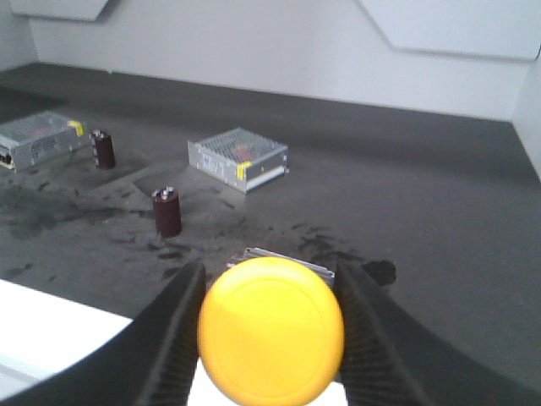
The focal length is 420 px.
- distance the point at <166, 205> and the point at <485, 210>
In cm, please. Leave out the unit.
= 41.9
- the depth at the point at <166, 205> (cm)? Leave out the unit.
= 47.3
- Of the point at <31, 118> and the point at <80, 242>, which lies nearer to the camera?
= point at <80, 242>
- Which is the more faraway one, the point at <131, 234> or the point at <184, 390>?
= point at <131, 234>
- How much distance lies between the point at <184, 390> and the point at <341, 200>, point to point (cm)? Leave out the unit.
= 50.6
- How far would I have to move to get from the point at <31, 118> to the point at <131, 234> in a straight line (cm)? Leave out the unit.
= 35.6
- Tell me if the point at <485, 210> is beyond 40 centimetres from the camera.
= Yes.
